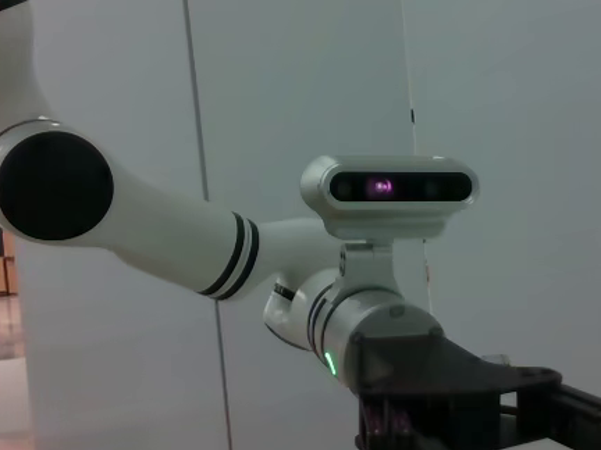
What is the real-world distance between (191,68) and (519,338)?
30.78 inches

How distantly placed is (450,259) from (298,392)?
372mm

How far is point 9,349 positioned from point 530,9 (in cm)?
381.7

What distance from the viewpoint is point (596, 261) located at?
140.0 cm

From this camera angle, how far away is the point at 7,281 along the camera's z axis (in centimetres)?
643.4

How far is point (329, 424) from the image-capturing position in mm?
1551

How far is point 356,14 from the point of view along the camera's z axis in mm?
1512

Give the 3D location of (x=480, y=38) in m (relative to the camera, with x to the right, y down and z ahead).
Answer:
(0.313, -0.326, 1.439)

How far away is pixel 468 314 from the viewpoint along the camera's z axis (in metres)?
1.472

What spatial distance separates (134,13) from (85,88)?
0.560ft

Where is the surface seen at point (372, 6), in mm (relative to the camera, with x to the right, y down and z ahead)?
(129, -396, 1502)

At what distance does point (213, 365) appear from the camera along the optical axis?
5.168 ft

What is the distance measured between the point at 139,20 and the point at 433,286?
746 mm

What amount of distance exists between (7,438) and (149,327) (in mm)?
1815

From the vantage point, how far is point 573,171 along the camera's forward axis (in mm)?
1401

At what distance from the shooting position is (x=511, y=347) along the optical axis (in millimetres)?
1452

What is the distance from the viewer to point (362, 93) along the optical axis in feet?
4.975

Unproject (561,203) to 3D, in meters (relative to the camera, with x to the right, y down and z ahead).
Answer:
(0.444, -0.036, 1.411)
